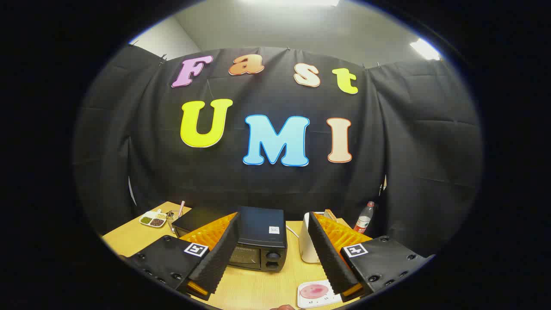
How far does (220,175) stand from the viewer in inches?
26.56

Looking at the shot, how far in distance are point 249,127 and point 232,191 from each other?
39.3 centimetres

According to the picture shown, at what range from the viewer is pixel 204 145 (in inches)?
25.70

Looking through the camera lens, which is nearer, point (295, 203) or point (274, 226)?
point (274, 226)

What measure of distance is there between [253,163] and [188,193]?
0.443 metres

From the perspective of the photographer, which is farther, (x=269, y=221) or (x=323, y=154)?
(x=323, y=154)

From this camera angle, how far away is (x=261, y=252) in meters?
0.260

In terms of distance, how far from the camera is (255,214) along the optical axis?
0.442m

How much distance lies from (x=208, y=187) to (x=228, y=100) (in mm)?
556

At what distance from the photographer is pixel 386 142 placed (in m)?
0.728

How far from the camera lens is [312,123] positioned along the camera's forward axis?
729 mm

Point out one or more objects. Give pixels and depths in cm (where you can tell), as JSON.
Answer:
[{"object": "red label", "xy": [364, 219], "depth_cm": 50.5}, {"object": "tall white rounded container", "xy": [308, 241]}]

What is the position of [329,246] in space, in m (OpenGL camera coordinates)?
(0.036, -0.072, -0.073)

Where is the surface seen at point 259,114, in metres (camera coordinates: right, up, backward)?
(-0.104, 0.257, -0.695)

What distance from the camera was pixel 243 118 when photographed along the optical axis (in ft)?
2.253

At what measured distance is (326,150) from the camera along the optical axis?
74.3 centimetres

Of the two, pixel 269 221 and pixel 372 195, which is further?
pixel 372 195

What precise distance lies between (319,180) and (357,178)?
25.6 centimetres
